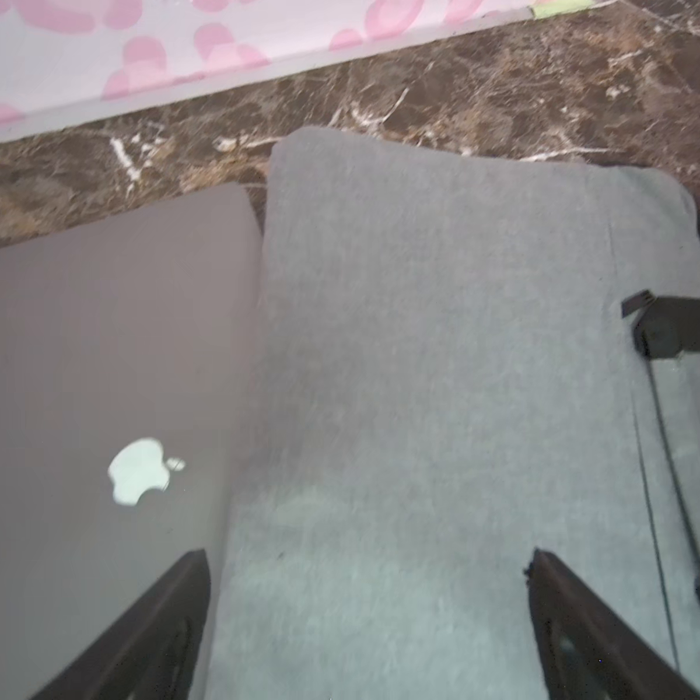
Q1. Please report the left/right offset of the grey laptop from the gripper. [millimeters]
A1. left by 174 mm

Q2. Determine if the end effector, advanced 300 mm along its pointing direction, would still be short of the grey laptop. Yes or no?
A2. no

